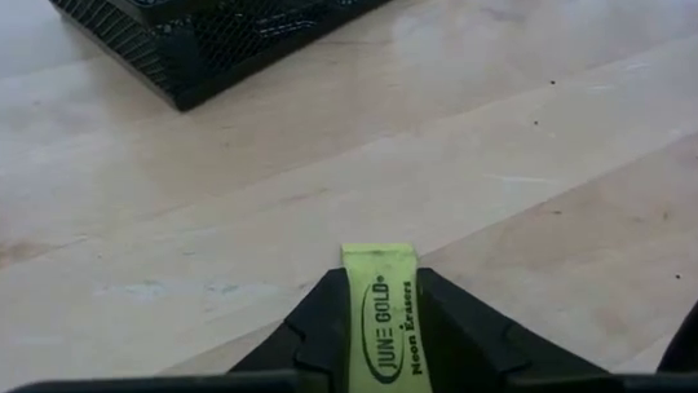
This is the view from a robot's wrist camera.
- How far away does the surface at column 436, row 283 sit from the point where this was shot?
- 9.4 centimeters
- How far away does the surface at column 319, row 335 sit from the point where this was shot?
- 6.9 centimeters
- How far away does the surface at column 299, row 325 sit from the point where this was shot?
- 7.4 centimeters
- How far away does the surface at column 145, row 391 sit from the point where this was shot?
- 3.4 centimeters
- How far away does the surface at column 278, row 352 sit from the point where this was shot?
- 6.4 centimeters
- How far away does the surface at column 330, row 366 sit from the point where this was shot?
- 6.0 centimeters
